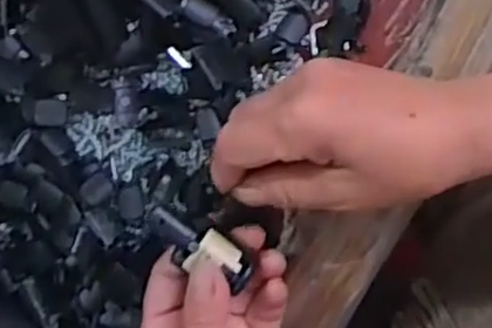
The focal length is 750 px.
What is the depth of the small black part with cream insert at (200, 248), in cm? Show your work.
Edge pixels: (147, 220), (254, 271)
Real size ≈ 5.3 cm
Size in pixels = √((254 − 147)² + (271 − 220)²) = 119 px
Distance = focal length × real size / size in pixels = 750 × 5.3 / 119 = 33.4 cm
